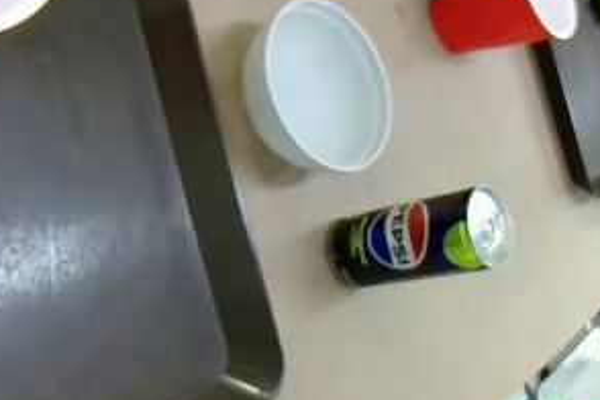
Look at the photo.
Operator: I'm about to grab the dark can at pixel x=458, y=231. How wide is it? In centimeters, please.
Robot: Around 4.7 centimeters, I'd say.
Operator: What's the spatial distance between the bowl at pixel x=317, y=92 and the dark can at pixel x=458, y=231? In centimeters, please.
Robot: Roughly 14.4 centimeters in a straight line.
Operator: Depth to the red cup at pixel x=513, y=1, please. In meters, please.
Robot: It's about 0.586 meters away.
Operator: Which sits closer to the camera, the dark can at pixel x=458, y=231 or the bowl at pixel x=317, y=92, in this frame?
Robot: That's the dark can.
